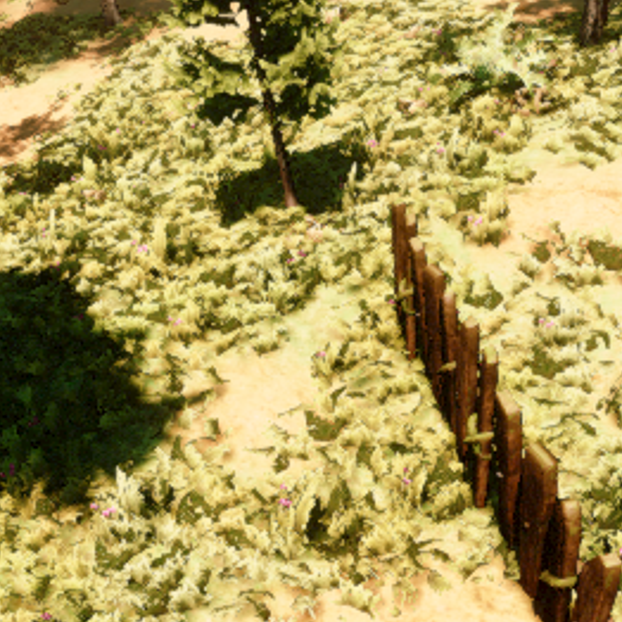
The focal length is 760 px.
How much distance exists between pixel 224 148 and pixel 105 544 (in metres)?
7.56

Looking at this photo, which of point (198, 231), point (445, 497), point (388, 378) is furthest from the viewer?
point (198, 231)

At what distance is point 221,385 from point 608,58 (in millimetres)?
7283

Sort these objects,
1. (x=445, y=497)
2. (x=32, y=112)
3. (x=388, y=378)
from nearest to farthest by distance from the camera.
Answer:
(x=445, y=497), (x=388, y=378), (x=32, y=112)

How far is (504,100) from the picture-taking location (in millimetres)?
10484

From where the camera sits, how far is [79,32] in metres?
19.3

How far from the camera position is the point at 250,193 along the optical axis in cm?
1024

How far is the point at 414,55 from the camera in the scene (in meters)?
13.2

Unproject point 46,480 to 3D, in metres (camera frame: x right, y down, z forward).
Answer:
(-2.11, 1.36, 5.81)

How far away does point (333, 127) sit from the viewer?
11458 mm

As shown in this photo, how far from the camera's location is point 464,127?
9942 millimetres

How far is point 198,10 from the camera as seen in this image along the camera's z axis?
7.99 meters

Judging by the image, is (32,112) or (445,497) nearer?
(445,497)

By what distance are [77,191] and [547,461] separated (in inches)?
339

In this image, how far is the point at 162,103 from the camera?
48.4 ft

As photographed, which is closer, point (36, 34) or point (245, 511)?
point (245, 511)

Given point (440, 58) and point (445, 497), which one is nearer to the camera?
point (445, 497)

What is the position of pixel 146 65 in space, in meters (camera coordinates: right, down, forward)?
(-3.33, -4.65, 16.47)

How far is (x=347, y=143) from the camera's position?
413 inches

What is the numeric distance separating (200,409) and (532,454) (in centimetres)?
321

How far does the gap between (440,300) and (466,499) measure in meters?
1.50

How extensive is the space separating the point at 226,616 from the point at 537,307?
13.7 ft

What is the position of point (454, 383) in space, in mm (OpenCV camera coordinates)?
(1084, 593, 5837)
